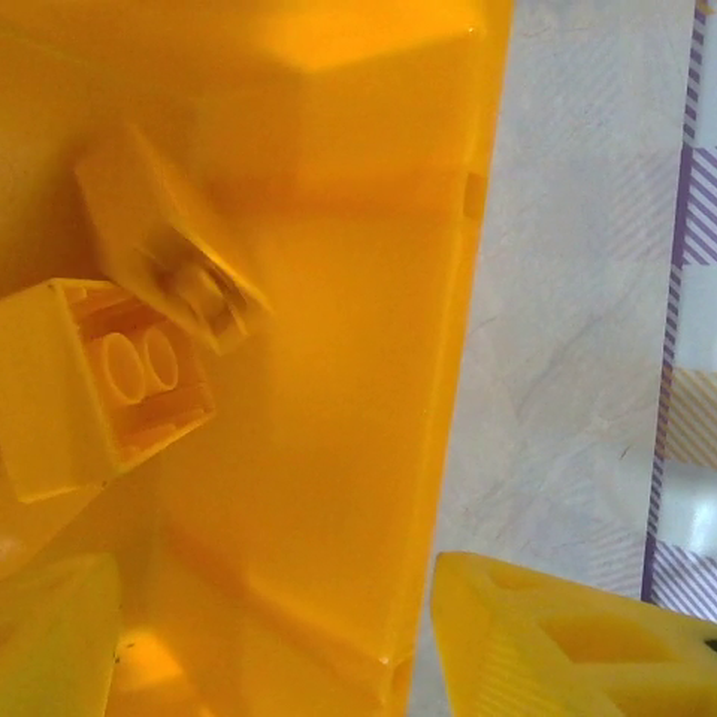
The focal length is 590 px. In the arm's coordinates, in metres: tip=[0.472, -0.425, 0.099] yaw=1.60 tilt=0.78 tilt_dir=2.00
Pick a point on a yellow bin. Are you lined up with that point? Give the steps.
Yellow bin: pixel (332, 123)
Where the gripper would land if lowered vertically: (88, 470)
Offset right in the image ~ 0.030 m
Offset up in the image ~ 0.076 m
Image right, in the arm's axes = (cos(yaw), sin(yaw)) = (cos(1.60), sin(1.60)) = (-0.029, 1.000)
Image up, in the arm's axes = (-sin(yaw), cos(yaw)) = (-1.000, -0.029)
Move = offset right * image right + offset up * image up = 0.030 * (-0.029, 1.000) + 0.076 * (-1.000, -0.029) = (-0.077, 0.028) m
Goal = tip + move = (0.472, -0.425) + (-0.077, 0.028) = (0.395, -0.397) m
Length of the move = sqrt((-0.077)**2 + 0.028**2) = 0.082 m
Lined up (within 0.02 m)? 0.082 >= 0.02, so no
